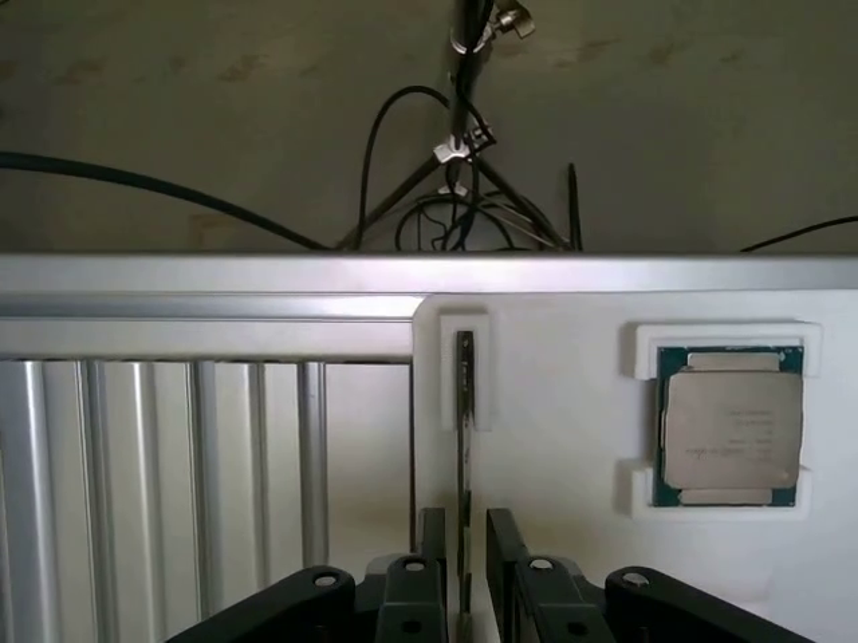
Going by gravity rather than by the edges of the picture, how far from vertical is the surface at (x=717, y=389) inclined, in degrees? approximately 89 degrees
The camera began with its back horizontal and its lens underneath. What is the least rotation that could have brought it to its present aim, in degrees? approximately 5 degrees
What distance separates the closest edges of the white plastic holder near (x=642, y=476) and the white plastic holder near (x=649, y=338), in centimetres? approximately 2.8 centimeters
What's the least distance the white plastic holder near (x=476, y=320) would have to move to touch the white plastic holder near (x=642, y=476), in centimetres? approximately 5.1 centimeters
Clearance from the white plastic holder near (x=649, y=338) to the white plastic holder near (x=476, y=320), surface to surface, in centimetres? approximately 4.6 centimeters
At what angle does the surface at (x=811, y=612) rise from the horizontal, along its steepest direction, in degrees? approximately 0 degrees
